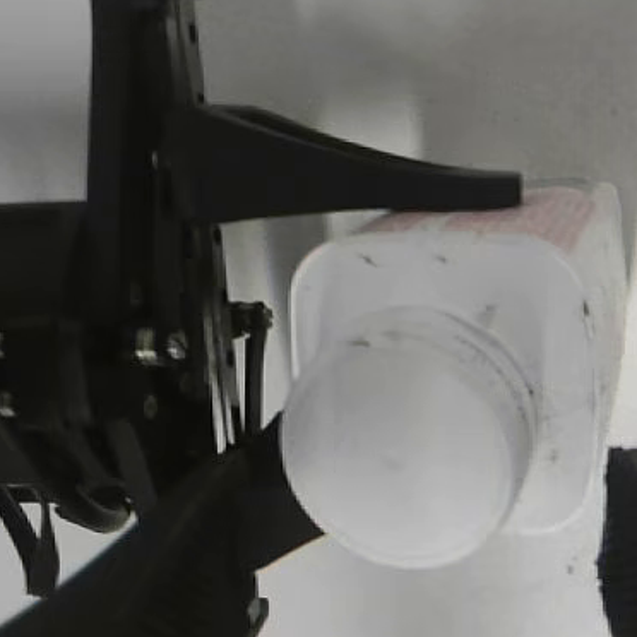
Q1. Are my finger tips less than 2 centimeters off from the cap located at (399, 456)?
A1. Yep

